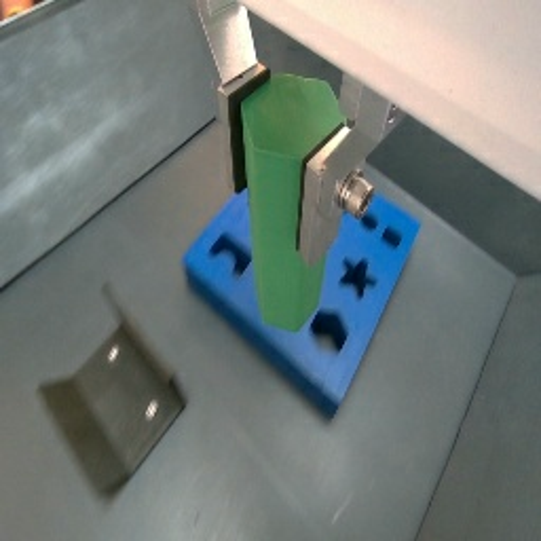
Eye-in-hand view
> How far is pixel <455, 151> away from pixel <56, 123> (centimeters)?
57.1 cm
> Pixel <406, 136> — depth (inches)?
19.6 in
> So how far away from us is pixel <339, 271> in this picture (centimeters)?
41.0 cm
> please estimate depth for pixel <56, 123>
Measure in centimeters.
47.1 cm
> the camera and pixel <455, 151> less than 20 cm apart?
no
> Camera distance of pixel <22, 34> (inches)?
17.7 in
